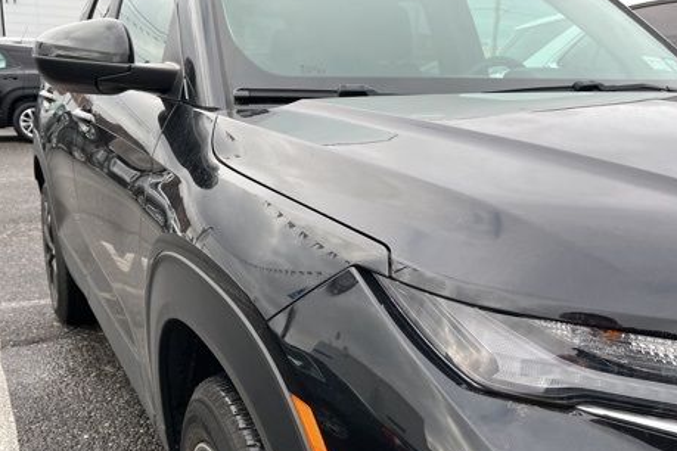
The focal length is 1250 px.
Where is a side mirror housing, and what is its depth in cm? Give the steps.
Location: (98, 61)
Endpoints: (34, 46), (176, 78)
Apparent span = √((176 − 34)² + (78 − 46)²) = 146 px
Real span ≈ 29.1 cm
Distance from the camera = focal length × real span ÷ apparent span = 1250 × 29.1 ÷ 146 = 249.1 cm
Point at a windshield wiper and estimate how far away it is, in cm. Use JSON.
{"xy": [596, 87], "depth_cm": 267.0}
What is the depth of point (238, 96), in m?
2.39
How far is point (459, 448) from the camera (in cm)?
171.3
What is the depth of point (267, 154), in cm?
214.3
